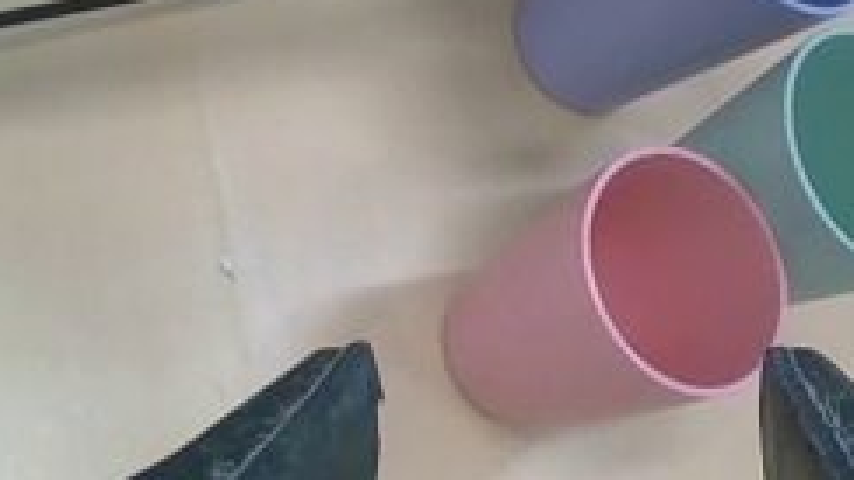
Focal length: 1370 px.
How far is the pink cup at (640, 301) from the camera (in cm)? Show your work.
Physical span ≈ 11.3 cm
Edge pixels: (490, 415), (759, 213)
Apparent span = √((759 - 490)² + (415 - 213)²) = 336 px
Depth = focal length · physical span / apparent span = 1370 · 11.3 / 336 = 46.1 cm
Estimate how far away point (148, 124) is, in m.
0.43
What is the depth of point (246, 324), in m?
0.43
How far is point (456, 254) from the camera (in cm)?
48.6
